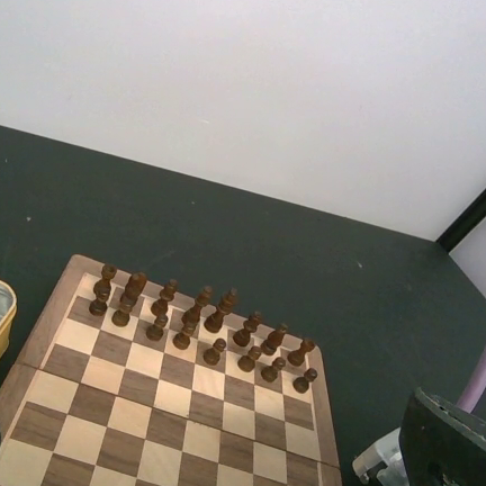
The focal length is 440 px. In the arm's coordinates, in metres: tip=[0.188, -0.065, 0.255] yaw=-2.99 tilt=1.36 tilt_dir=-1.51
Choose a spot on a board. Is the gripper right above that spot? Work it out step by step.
Board: pixel (131, 435)
Spot straight below the gripper: below the image
Offset right in the image ≈ 0.039 m
Offset up in the image ≈ 0.123 m
Image right, in the arm's axes = (cos(yaw), sin(yaw)) = (cos(-2.99), sin(-2.99)) = (-0.989, -0.151)
Image up, in the arm's axes = (-sin(yaw), cos(yaw)) = (0.151, -0.989)
Move = offset right × image right + offset up × image up = 0.039 × (-0.989, -0.151) + 0.123 × (0.151, -0.989) = (-0.020, -0.128) m
Target = tip + move = (0.188, -0.065) + (-0.020, -0.128) = (0.168, -0.193) m
Length of the move = √((-0.020)² + (-0.128)²) = 0.130 m
Lined up (within 0.02 m)? 0.130 ≥ 0.02, so no
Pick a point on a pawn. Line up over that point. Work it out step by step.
Pawn: pixel (243, 335)
Spot straight below the gripper: below the image
Offset right in the image ≈ 0.135 m
Offset up in the image ≈ 0.247 m
Image right, in the arm's axes = (cos(yaw), sin(yaw)) = (cos(-2.99), sin(-2.99)) = (-0.989, -0.151)
Image up, in the arm's axes = (-sin(yaw), cos(yaw)) = (0.151, -0.989)
Move = offset right × image right + offset up × image up = 0.135 × (-0.989, -0.151) + 0.247 × (0.151, -0.989) = (-0.096, -0.265) m
Target = tip + move = (0.188, -0.065) + (-0.096, -0.265) = (0.092, -0.330) m
Length of the move = √((-0.096)² + (-0.265)²) = 0.282 m
Lined up before the move (within 0.02 m)? 0.282 ≥ 0.02, so no
